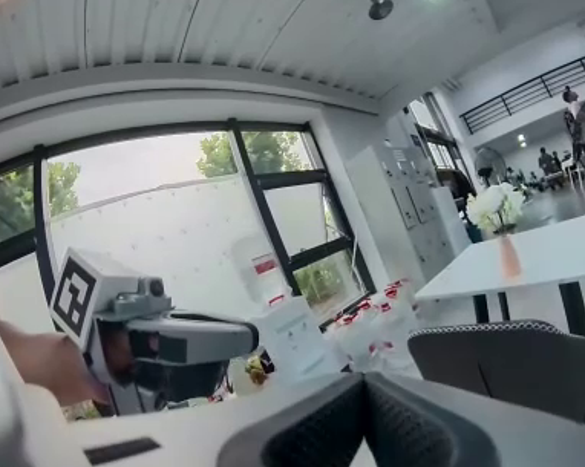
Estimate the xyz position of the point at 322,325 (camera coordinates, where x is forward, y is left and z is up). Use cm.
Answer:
(208.9, -25.6, -87.4)

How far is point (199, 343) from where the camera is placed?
16.9 centimetres

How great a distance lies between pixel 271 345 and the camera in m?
1.343

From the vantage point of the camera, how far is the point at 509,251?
48.9cm

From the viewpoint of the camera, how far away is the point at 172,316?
0.727ft

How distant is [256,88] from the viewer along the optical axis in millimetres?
2100

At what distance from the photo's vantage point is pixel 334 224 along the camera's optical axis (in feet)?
8.621

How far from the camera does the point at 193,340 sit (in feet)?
0.552

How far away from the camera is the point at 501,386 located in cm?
26.4

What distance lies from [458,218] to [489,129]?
377.9 centimetres

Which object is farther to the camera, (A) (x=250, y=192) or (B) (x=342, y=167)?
(B) (x=342, y=167)

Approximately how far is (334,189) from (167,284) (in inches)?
74.70

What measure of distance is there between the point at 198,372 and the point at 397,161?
2.468 metres

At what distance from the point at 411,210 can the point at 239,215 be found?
1621 millimetres

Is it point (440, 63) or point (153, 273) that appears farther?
point (440, 63)

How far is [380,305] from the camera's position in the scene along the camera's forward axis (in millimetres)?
1612

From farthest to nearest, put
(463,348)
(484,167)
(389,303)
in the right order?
(484,167) > (389,303) > (463,348)

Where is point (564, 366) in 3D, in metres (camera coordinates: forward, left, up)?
(0.163, -0.420, -0.215)

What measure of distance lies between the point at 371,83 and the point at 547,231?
287.5 centimetres

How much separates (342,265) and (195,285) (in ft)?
4.939

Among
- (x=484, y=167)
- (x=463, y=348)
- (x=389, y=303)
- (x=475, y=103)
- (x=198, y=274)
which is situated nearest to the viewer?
(x=463, y=348)

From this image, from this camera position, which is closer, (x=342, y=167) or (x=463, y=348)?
(x=463, y=348)

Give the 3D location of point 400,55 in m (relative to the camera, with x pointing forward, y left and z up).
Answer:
(2.198, -1.112, 2.163)
